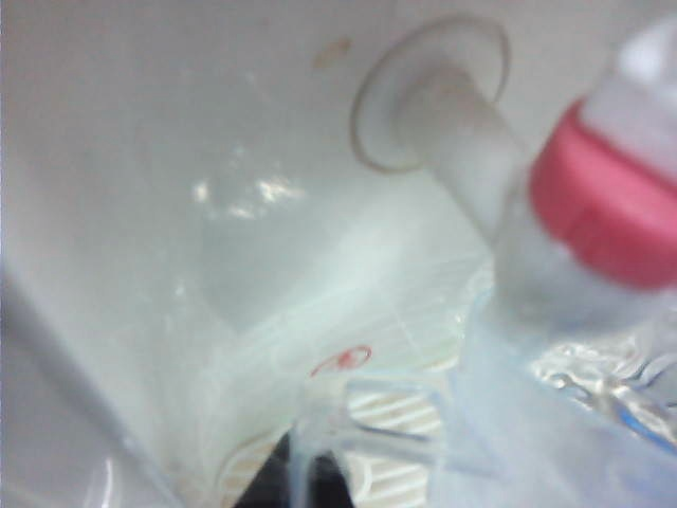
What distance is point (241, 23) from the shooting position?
66mm

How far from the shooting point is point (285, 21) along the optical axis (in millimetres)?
69

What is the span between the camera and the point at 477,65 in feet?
0.296

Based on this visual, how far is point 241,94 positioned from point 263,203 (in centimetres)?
2.3

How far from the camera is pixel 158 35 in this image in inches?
2.45

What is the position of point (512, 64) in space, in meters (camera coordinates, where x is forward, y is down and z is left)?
(0.094, -0.037, -0.032)

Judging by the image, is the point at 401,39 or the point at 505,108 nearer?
the point at 401,39

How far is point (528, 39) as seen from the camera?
0.092 metres

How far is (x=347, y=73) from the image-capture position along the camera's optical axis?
0.080 meters

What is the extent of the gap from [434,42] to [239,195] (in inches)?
1.70

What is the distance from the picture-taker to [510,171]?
0.074 metres

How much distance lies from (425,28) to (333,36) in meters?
0.017

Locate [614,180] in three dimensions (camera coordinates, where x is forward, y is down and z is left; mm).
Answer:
(50, -8, -28)

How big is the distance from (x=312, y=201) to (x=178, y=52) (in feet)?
0.129

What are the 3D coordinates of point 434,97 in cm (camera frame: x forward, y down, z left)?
(8.9, -2.9, -1.6)

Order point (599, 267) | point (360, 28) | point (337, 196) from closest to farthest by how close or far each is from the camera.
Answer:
point (599, 267)
point (360, 28)
point (337, 196)

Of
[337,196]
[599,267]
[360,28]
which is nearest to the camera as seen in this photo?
[599,267]

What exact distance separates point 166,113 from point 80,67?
0.012m

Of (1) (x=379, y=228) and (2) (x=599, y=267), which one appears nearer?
(2) (x=599, y=267)

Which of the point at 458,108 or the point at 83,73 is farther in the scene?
the point at 458,108

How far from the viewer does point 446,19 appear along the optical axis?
0.081 metres

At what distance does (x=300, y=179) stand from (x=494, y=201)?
36 mm

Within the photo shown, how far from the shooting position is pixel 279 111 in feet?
0.258
